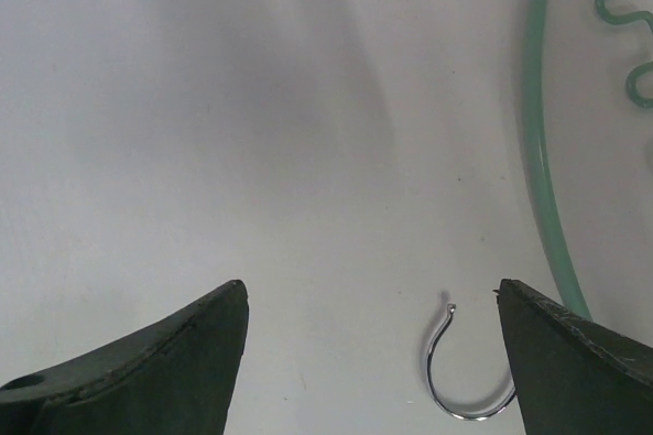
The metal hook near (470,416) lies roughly 106 mm from the fingertips.
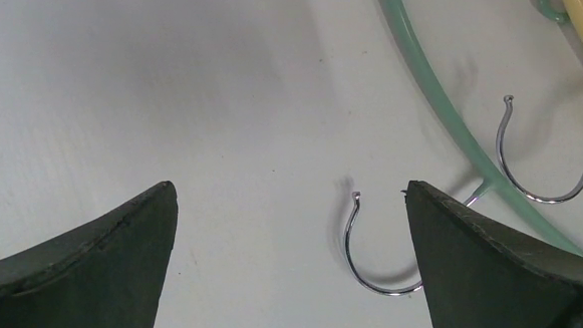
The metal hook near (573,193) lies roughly 161 mm from the fingertips.
